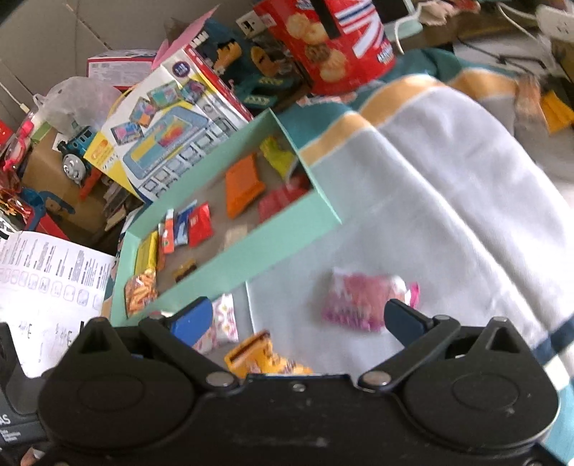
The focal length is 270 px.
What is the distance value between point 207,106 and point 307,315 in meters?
0.388

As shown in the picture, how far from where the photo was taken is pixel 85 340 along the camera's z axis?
0.198 feet

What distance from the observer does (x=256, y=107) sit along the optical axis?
1.665ft

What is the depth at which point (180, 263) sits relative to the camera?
15.86 inches

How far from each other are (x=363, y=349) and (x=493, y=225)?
0.164 m

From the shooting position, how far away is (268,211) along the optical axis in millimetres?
312

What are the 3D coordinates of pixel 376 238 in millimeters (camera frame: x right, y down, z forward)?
(78, 2, 255)

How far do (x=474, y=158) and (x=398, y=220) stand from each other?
121mm

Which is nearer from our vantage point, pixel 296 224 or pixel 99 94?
pixel 296 224

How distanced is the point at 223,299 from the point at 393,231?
0.693 feet

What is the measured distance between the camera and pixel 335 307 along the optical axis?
0.234m

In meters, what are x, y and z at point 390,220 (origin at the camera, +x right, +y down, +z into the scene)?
(0.093, -0.016, 0.257)

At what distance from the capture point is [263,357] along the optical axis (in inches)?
8.68

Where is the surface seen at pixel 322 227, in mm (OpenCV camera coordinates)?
(26, -10, 283)

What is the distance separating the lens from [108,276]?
1.919 ft

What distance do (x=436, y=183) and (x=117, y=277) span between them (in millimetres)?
522

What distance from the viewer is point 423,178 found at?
10.23 inches

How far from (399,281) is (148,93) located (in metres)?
0.473

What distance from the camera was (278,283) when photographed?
0.291m

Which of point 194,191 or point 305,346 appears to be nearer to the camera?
point 305,346

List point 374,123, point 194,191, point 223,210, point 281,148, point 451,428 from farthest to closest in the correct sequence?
point 194,191 > point 223,210 > point 281,148 > point 374,123 > point 451,428

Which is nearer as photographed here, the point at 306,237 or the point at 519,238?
the point at 519,238

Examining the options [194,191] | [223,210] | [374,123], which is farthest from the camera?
[194,191]
